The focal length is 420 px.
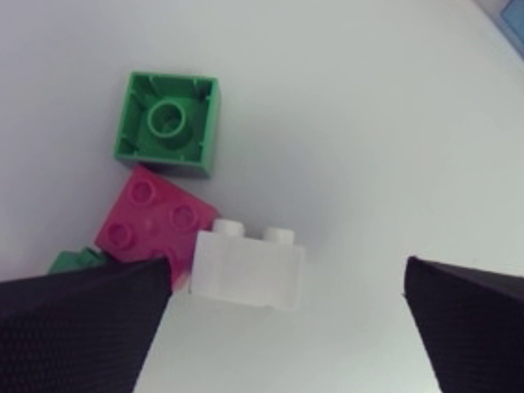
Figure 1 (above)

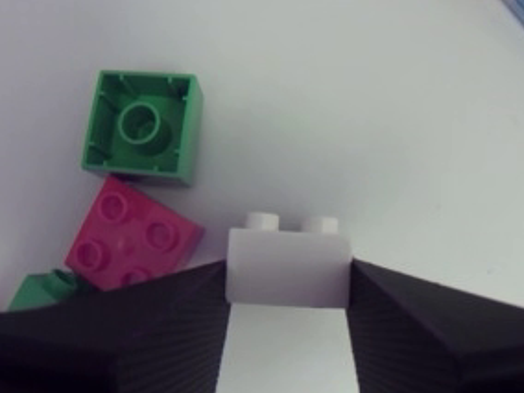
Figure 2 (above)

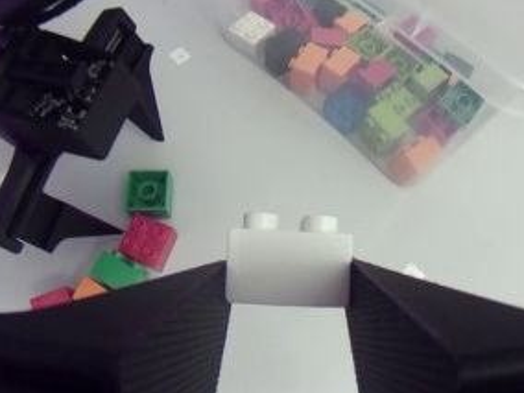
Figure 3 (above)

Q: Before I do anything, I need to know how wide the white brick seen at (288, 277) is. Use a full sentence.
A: A grasp on the white brick seen at (288, 277) requires a jaw opening of about 1.9 centimeters.
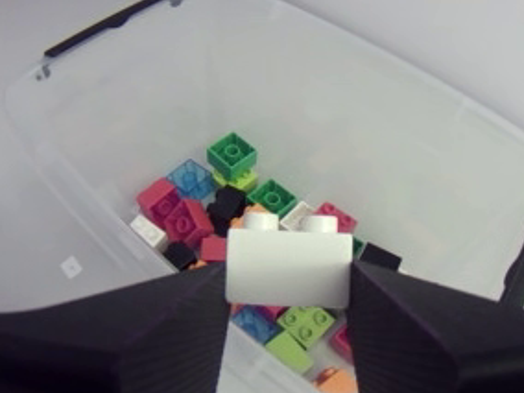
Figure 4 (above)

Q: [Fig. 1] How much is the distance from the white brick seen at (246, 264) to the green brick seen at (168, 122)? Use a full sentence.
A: The green brick seen at (168, 122) lies at a distance from the white brick seen at (246, 264) of about 6.1 centimeters.
